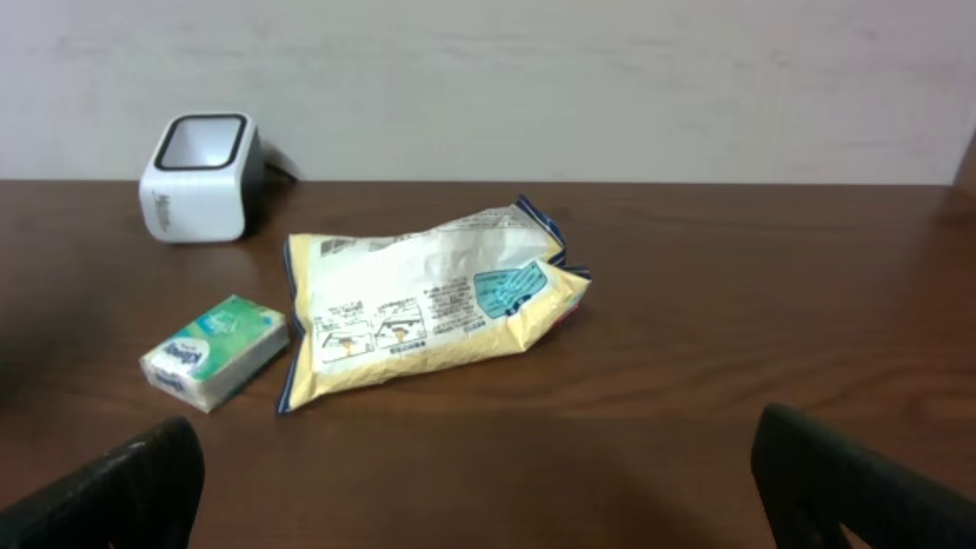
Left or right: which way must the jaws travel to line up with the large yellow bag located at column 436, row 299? left
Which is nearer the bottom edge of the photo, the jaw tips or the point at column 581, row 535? the point at column 581, row 535
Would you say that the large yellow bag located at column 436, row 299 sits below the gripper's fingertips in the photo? no
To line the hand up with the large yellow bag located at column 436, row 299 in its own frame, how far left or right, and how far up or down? 2.0 cm left, then 8.6 cm down
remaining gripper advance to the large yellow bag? 22.1 cm
